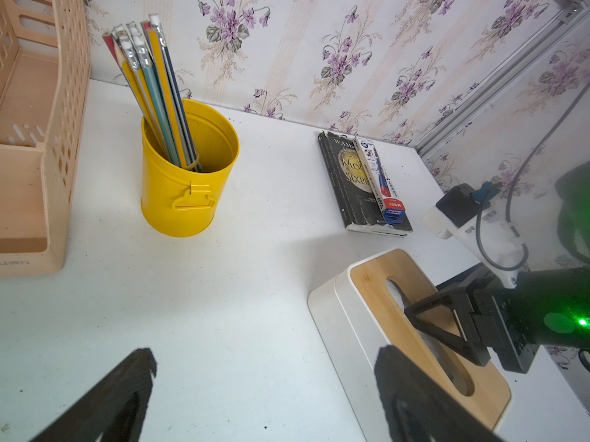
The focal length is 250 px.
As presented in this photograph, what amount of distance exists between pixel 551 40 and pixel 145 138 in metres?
0.84

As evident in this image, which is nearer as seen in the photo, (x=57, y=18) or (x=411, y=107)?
(x=57, y=18)

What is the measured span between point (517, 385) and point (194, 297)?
0.54 metres

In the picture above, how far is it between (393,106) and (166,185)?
62.3 cm

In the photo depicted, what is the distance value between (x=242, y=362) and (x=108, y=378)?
210 millimetres

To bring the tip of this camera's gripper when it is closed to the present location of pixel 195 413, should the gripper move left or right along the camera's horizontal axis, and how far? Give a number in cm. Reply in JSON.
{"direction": "left", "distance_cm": 8.0}

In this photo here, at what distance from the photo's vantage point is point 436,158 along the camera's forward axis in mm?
821

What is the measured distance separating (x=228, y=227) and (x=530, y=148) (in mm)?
737

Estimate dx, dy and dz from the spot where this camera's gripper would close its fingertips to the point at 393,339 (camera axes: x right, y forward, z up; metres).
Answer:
(0.102, 0.154, -0.056)

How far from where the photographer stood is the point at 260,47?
0.42 m

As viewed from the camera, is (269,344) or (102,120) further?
(102,120)

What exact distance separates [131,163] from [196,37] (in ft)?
0.71

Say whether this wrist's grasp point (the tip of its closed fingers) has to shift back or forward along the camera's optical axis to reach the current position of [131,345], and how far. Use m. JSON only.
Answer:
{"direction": "forward", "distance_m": 0.121}

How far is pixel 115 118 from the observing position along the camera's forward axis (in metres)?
0.32

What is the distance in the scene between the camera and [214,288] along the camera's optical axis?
0.919ft

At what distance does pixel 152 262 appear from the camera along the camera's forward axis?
25.9 centimetres

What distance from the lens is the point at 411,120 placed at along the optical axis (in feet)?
2.39

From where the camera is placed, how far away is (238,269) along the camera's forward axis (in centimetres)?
30.7

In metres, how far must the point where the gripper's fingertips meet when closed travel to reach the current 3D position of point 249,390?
0.19

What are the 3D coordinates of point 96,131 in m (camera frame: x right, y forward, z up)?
(-0.264, 0.299, 0.112)

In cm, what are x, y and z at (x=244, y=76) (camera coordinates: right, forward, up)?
(-9.6, 44.4, 24.9)

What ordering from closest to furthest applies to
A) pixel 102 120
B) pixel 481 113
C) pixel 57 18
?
pixel 57 18 < pixel 102 120 < pixel 481 113

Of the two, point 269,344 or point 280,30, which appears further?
point 280,30

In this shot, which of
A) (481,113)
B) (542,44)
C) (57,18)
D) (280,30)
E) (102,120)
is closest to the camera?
(57,18)

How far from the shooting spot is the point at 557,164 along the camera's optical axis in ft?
2.04

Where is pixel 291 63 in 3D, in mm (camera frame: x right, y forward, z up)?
(-9, 467, 278)

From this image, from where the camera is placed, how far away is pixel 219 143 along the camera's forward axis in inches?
10.81
